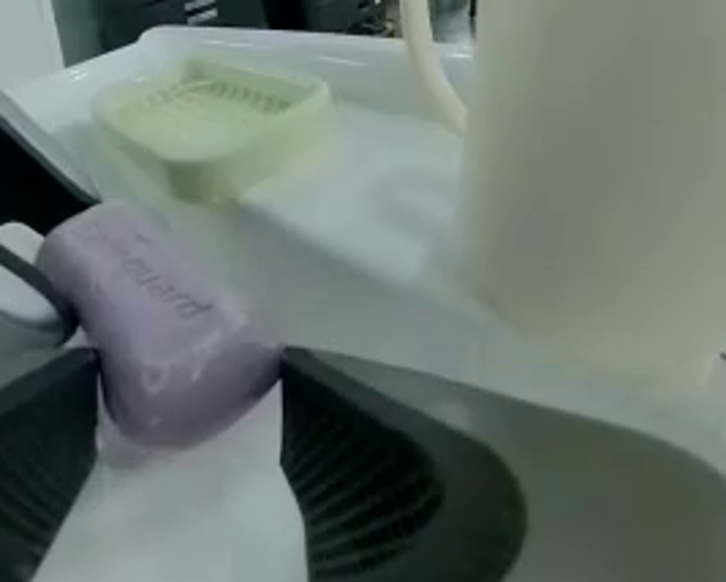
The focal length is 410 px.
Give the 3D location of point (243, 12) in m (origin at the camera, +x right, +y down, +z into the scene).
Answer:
(-0.293, -0.784, 0.958)

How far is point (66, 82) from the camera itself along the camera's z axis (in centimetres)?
20.7

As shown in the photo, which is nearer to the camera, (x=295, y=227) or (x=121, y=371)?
(x=121, y=371)

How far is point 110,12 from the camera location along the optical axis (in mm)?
682

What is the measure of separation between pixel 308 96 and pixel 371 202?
0.221 feet

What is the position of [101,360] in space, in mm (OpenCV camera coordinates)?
(-68, 23, 100)

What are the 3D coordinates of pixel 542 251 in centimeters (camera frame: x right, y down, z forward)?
(4.0, -0.7, 9.6)

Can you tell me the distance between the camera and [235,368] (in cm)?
11.2

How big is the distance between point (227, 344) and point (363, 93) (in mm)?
127

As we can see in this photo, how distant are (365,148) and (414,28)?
53 millimetres

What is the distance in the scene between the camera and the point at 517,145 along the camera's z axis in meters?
0.089

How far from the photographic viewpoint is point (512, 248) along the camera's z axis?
0.341ft

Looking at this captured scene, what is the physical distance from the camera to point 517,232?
0.328ft

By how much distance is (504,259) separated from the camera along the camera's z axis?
108 millimetres

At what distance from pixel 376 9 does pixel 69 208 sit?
1820 millimetres

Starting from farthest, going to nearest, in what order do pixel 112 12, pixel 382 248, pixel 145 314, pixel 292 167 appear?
pixel 112 12
pixel 292 167
pixel 382 248
pixel 145 314

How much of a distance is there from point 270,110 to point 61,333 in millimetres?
141

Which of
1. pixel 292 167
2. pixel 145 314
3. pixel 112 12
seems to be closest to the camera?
pixel 145 314

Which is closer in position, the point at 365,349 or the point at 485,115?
the point at 485,115

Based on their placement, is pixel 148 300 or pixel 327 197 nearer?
pixel 148 300

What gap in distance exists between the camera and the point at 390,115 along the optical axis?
0.172m

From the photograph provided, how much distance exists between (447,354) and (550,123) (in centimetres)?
6.9

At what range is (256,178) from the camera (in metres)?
0.149
